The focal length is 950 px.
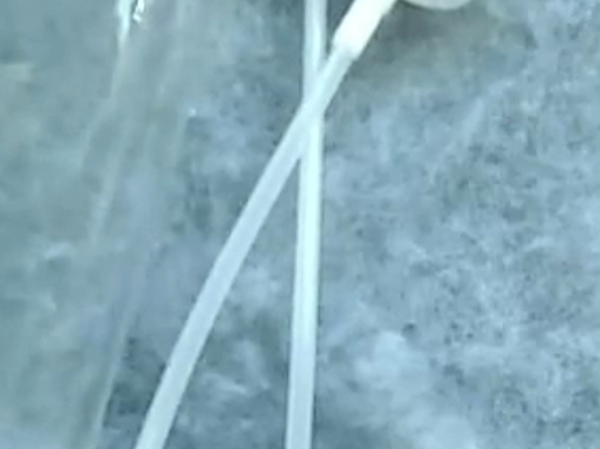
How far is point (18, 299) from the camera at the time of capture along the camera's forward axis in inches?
5.70

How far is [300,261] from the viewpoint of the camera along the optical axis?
0.460 ft

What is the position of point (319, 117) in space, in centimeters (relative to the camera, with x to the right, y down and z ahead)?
(0.3, -1.6, 14.5)

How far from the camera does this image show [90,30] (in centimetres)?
15.4

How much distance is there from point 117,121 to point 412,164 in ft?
0.145

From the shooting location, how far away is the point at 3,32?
0.510 feet

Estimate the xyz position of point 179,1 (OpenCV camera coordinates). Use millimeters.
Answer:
(-18, -33, 155)

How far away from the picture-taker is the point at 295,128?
145mm

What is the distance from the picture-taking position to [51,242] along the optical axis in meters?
0.146

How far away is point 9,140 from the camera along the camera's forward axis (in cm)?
15.1

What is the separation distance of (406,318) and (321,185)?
0.078 ft

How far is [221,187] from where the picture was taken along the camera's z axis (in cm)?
14.5

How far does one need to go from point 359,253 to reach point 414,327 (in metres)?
0.014

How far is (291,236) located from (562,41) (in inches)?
2.00

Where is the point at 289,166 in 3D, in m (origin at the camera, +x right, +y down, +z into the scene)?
(-0.001, -0.008, 0.144)

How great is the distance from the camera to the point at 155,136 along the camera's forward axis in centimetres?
14.9

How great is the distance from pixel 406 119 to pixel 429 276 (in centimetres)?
2.4
